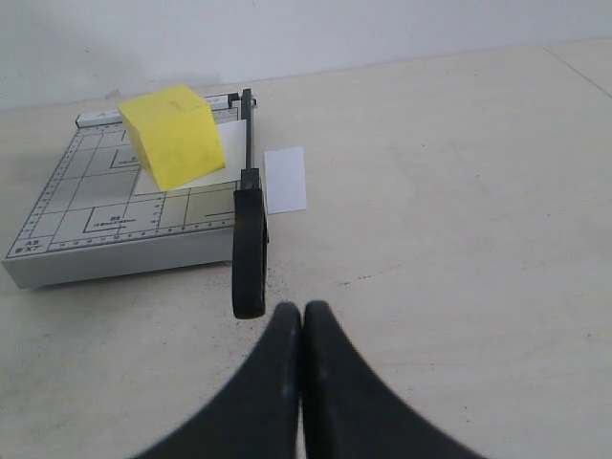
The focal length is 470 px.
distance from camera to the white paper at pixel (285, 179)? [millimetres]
456 millimetres
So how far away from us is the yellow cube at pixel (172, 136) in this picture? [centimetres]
37.4 centimetres
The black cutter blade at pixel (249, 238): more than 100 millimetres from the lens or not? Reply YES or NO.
YES
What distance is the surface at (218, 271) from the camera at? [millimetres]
369 millimetres
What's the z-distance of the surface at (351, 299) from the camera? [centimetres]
33.2 centimetres
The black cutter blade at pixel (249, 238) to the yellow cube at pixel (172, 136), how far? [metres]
0.142 metres
